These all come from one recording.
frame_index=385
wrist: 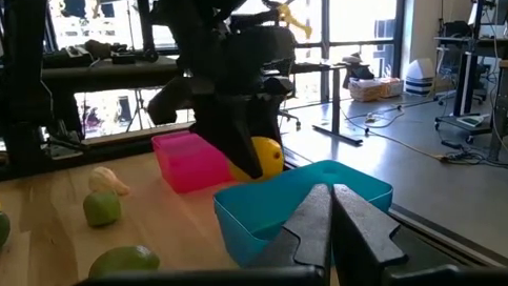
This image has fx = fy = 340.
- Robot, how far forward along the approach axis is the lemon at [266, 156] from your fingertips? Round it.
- 0.22 metres.
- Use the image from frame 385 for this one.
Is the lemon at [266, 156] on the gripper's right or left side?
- Left.
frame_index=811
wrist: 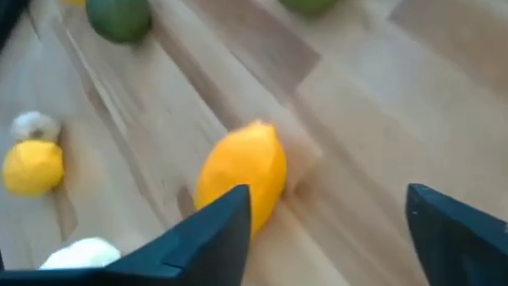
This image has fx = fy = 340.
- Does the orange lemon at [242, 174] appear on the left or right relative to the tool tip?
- Left.
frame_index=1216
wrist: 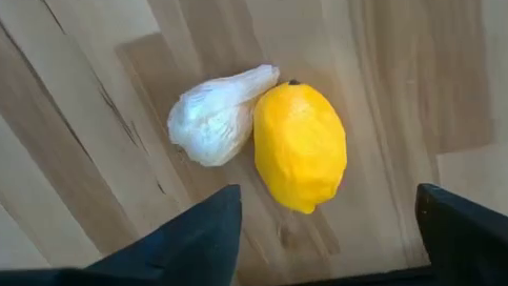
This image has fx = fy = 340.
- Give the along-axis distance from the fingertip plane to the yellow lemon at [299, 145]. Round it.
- 0.05 metres.
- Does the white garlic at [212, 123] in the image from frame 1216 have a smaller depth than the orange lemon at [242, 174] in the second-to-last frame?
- Yes.
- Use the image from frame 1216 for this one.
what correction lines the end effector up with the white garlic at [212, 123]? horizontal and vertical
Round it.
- Left 0.05 metres, up 0.01 metres.
